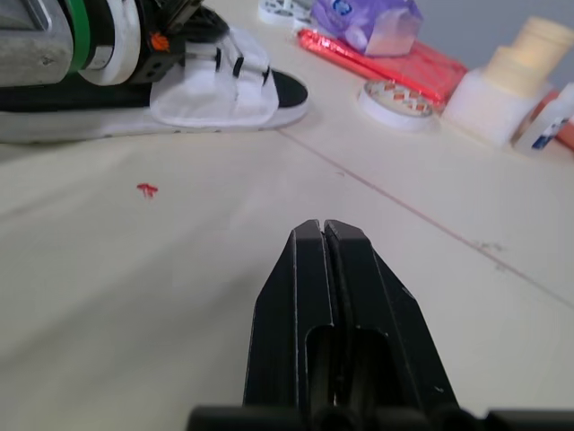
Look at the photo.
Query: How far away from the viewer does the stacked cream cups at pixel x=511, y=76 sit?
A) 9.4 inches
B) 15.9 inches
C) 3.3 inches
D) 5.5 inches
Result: B)
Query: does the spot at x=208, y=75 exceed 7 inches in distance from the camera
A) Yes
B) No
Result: A)
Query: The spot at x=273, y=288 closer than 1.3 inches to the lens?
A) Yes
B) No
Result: B)
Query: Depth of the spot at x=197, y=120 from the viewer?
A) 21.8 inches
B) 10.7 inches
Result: B)
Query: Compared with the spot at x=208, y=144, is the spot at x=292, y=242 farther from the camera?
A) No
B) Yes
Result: A)
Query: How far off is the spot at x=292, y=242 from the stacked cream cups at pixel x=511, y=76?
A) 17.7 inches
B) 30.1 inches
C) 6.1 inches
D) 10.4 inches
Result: A)
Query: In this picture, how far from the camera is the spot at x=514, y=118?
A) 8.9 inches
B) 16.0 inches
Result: B)
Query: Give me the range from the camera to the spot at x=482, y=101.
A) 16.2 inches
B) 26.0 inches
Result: A)
